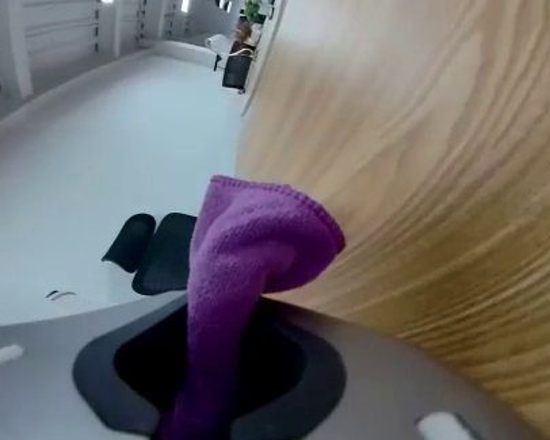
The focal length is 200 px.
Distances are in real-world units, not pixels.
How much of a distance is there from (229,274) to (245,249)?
1.1cm

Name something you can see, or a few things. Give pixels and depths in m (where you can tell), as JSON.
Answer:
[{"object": "tabletop", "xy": [462, 119]}, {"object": "cloth", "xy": [252, 256], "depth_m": 0.077}]

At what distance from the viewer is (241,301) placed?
7.8 centimetres

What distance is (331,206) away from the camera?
240 millimetres

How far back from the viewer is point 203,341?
0.254 feet

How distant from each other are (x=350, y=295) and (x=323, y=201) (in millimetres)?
115

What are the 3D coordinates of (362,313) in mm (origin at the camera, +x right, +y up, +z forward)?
(74, -77, 167)

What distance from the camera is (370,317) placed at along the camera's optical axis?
0.16 metres

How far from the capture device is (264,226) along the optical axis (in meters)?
0.08

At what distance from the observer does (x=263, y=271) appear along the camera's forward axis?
3.13 inches

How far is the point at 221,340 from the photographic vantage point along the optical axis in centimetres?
7.9

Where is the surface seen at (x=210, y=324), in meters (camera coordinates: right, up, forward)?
(-0.024, -0.043, 0.076)

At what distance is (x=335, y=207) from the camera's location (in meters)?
0.23
